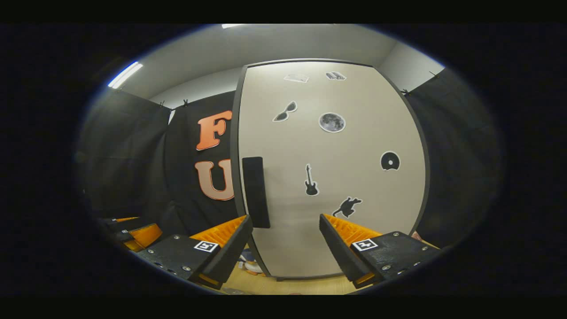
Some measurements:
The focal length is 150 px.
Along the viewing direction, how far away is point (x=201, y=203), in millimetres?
~663 mm
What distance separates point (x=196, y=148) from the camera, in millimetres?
~680 mm
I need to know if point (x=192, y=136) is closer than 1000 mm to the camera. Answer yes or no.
Yes
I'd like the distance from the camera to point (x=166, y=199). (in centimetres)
~64.1 cm
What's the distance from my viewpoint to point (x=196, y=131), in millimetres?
~686 mm
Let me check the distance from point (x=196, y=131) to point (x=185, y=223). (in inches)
~25.4 in
